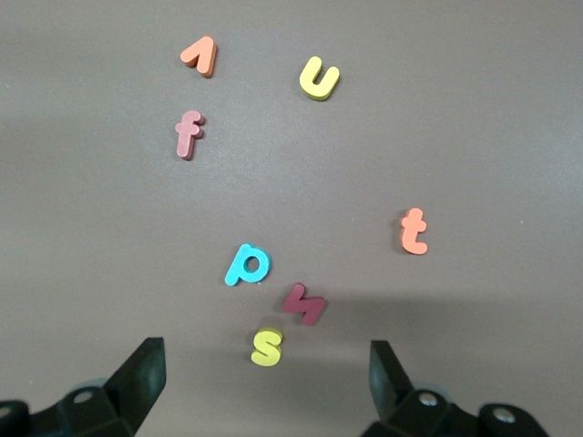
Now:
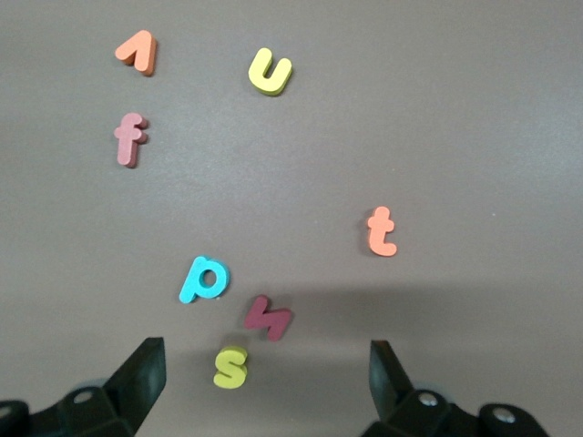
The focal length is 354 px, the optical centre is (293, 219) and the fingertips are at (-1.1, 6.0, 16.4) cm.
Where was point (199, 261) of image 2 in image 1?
[245, 248]
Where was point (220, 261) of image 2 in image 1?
[263, 249]
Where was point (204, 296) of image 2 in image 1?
[247, 280]
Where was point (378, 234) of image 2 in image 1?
[411, 233]
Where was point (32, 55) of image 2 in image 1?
[106, 56]
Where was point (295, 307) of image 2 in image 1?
[329, 296]
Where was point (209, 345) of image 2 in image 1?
[249, 326]
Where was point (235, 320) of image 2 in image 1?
[273, 304]
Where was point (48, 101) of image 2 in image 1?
[118, 97]
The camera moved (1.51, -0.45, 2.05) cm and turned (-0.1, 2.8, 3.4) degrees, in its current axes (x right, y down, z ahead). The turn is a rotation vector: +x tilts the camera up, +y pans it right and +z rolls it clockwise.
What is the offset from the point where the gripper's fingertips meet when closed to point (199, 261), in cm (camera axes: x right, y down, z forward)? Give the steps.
Same point in image 1: (245, 248)
Lens distortion: small
Without the rotation = (245, 248) rotated by (0.1, -2.8, -3.4) degrees = (229, 251)
Shift in x = 229 - 199 = 30 px
Pixels from centre = 229 - 293 = -64 px
Depth = (focal length × move right - pixels from centre × move ahead) / shift = (354 × 1.51 - (-64) × 2.05) / 30 = (534.54 - (-131.2)) / 30 = 665.74 / 30 = 22.2 cm
Right of the camera = (x - centre x) × depth / focal length = (199 - 293) × 22.2 / 354 = -5.9 cm
Down from the camera = (y - centre y) × depth / focal length = (261 - 219) × 22.2 / 354 = 2.6 cm
From the fingertips = (right, down, depth) - fingertips = (-5.9, 2.6, 22.2) - (-1.1, 6.0, 16.4) = (-4.8, -3.4, 5.8) cm
Between the fingers? no
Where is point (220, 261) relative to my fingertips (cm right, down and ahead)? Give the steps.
Same point in image 1: (263, 249)
Lens distortion: small
Without the rotation = (263, 249) rotated by (0.1, -2.8, -3.4) degrees = (247, 251)
Shift in x = 247 - 220 = 27 px
Pixels from centre = 247 - 293 = -46 px
Depth = (focal length × move right - pixels from centre × move ahead) / shift = (354 × 1.51 - (-46) × 2.05) / 27 = (534.54 - (-94.3)) / 27 = 628.84 / 27 = 23.3 cm
Right of the camera = (x - centre x) × depth / focal length = (220 - 293) × 23.3 / 354 = -4.8 cm
Down from the camera = (y - centre y) × depth / focal length = (261 - 219) × 23.3 / 354 = 2.8 cm
From the fingertips = (right, down, depth) - fingertips = (-4.8, 2.8, 23.3) - (-1.1, 6.0, 16.4) = (-3.7, -3.2, 6.9) cm
Between the fingers? no
